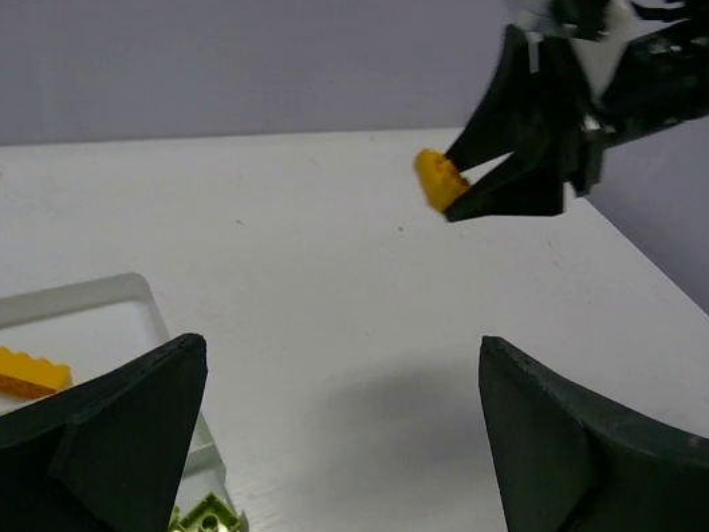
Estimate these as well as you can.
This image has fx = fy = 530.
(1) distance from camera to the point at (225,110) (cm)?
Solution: 69.8 centimeters
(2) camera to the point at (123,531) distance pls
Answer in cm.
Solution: 9.8 centimeters
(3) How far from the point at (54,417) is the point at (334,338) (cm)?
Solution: 45.2 centimeters
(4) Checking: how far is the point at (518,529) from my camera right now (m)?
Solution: 0.109 meters
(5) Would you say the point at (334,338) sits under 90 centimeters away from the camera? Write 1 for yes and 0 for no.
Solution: 1
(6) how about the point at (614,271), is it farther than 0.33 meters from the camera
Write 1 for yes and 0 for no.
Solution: 1
